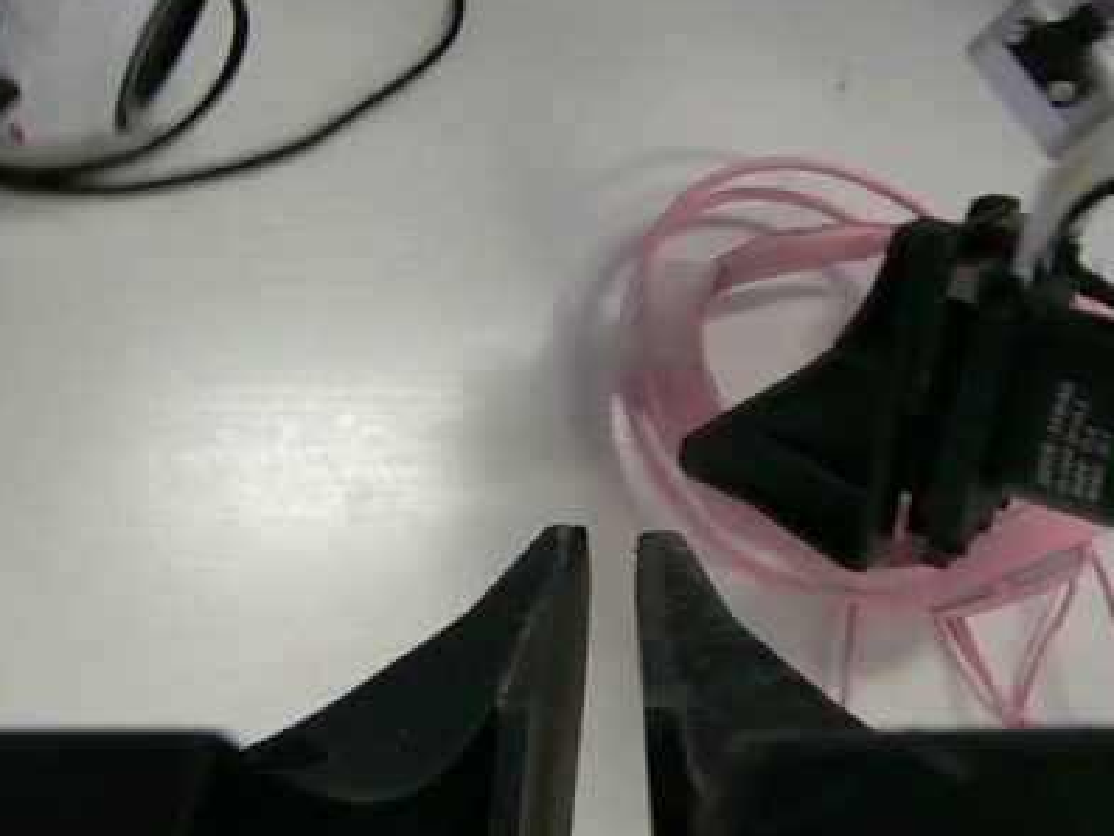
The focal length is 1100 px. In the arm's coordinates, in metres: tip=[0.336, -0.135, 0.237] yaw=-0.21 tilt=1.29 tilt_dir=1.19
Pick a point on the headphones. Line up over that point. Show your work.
Headphones: at (54, 1)
Going straight down, the gripper lands at: (261, 707)
Gap right in the picture ≈ -0.087 m
Gap up in the picture ≈ 0.160 m
Picture right, in the arm's axes = (cos(yaw), sin(yaw)) = (cos(-0.21), sin(-0.21)) = (0.978, -0.208)
Picture up, in the arm's axes = (-sin(yaw), cos(yaw)) = (0.208, 0.978)
Move = gap right × picture right + gap up × picture up = -0.087 × (0.978, -0.208) + 0.160 × (0.208, 0.978) = (-0.052, 0.175) m
Goal = tip + move = (0.336, -0.135) + (-0.052, 0.175) = (0.284, 0.040) m
Length of the move = √((-0.052)² + 0.175²) = 0.183 m
Lined up to begin with (within 0.02 m)? 0.183 ≥ 0.02, so no
